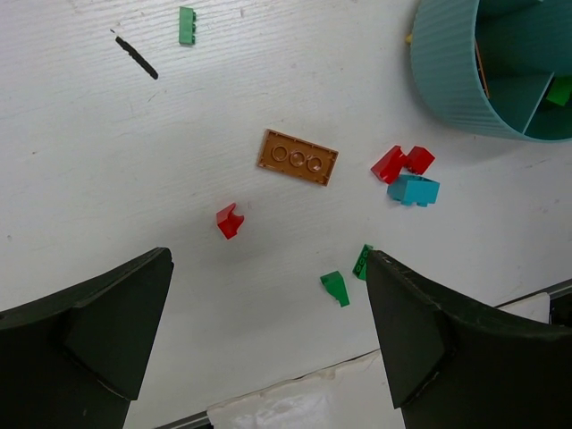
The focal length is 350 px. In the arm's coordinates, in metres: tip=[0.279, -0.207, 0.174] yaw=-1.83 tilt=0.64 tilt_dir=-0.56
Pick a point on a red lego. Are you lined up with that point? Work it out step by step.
Red lego: pixel (229, 222)
Spot straight below the gripper: (233, 186)
Error right in the picture ≈ -0.007 m
Error up in the picture ≈ -0.025 m
Picture right, in the arm's axes = (cos(yaw), sin(yaw)) = (cos(-1.83), sin(-1.83)) = (-0.256, -0.967)
Picture up, in the arm's axes = (-sin(yaw), cos(yaw)) = (0.967, -0.256)
Move = error right × picture right + error up × picture up = -0.007 × (-0.256, -0.967) + (-0.025) × (0.967, -0.256) = (-0.022, 0.013) m
New position = tip + move = (0.279, -0.207) + (-0.022, 0.013) = (0.257, -0.194) m
Distance to move = √((-0.022)² + 0.013²) = 0.026 m
Lined up (within 0.02 m)? 0.026 ≥ 0.02, so no
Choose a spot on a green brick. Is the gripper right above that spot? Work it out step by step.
Green brick: pixel (188, 17)
Spot straight below the gripper: (233, 186)
Error right in the picture ≈ -0.030 m
Error up in the picture ≈ 0.129 m
Picture right, in the arm's axes = (cos(yaw), sin(yaw)) = (cos(-1.83), sin(-1.83)) = (-0.256, -0.967)
Picture up, in the arm's axes = (-sin(yaw), cos(yaw)) = (0.967, -0.256)
Move = error right × picture right + error up × picture up = -0.030 × (-0.256, -0.967) + 0.129 × (0.967, -0.256) = (0.132, -0.004) m
New position = tip + move = (0.279, -0.207) + (0.132, -0.004) = (0.411, -0.211) m
Distance to move = √(0.132² + (-0.004)²) = 0.132 m
Lined up (within 0.02 m)? 0.132 ≥ 0.02, so no
